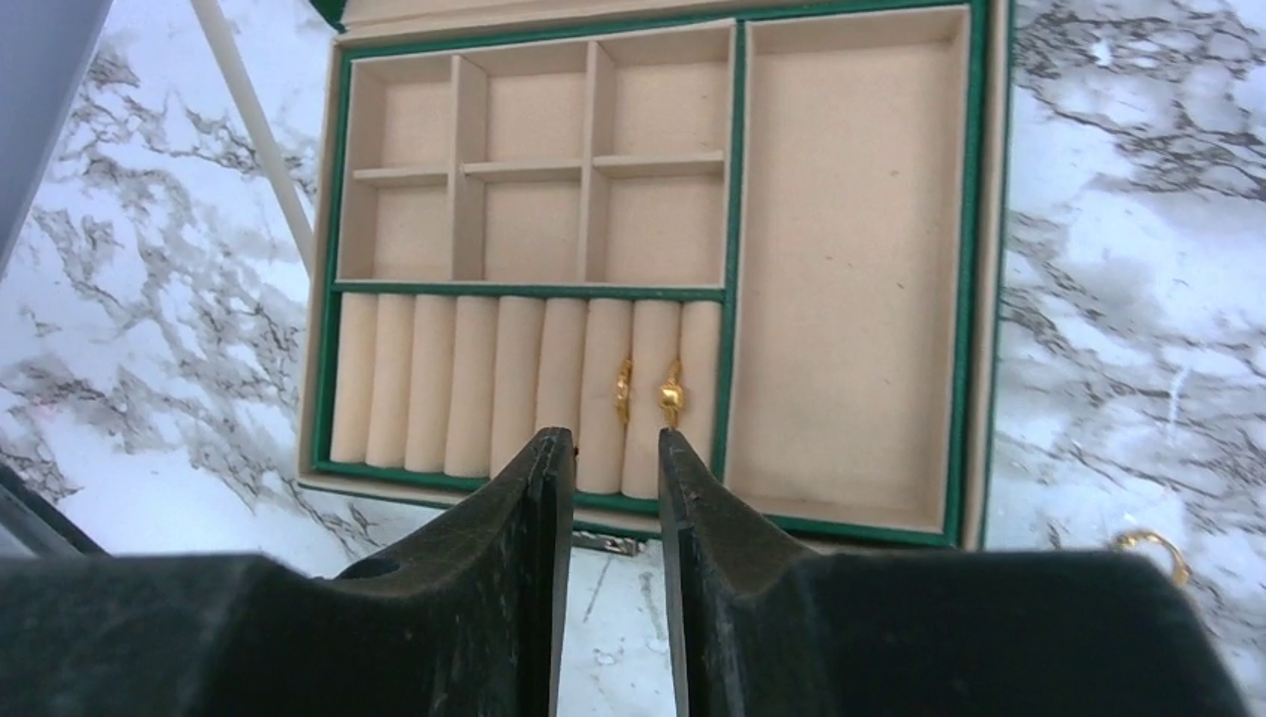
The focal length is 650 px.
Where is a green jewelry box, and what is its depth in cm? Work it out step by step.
Pixel: (662, 208)
Edge pixels: (318, 249), (997, 274)
Span in the image = √((997 − 318)² + (274 − 249)²) = 679 px
Actual span ≈ 22.3 cm
Distance from the camera = focal length × actual span / span in the image = 650 × 22.3 / 679 = 21.3 cm
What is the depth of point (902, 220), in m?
0.20
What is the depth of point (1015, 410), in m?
0.22
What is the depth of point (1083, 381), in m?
0.22
